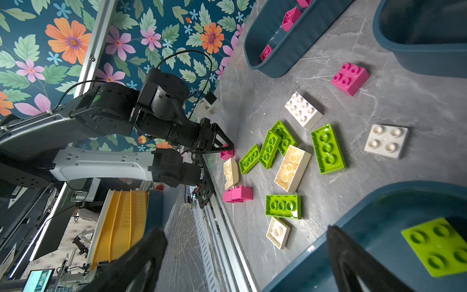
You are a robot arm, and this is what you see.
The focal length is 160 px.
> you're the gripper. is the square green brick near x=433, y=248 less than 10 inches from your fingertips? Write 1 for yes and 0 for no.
1
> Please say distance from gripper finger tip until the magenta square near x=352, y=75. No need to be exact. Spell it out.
Nine inches.
